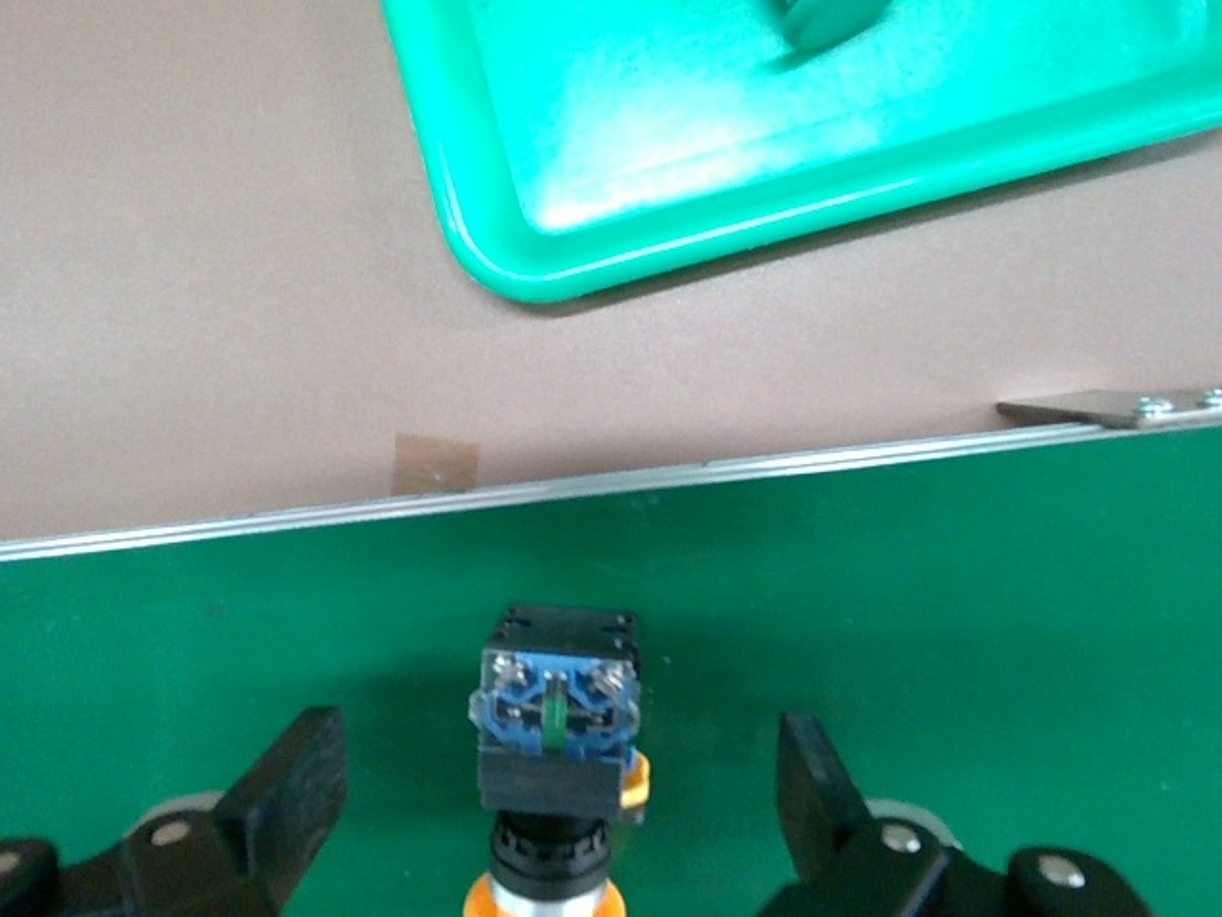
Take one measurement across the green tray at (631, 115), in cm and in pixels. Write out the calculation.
Physical span ≈ 19.8 cm
Edge pixels: (422, 151), (1123, 151)
Span in pixels = 1123 − 422 = 701 px
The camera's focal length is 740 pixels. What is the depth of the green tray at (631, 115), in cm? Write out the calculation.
Distance from the camera = focal length × physical span ÷ span in pixels = 740 × 19.8 ÷ 701 = 20.9 cm
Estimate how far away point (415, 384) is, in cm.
25.1
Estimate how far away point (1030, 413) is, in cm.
22.2
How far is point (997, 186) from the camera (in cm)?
22.8
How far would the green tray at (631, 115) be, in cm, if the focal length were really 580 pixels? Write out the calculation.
Distance from the camera = focal length × physical span ÷ span in pixels = 580 × 19.8 ÷ 701 = 16.4 cm
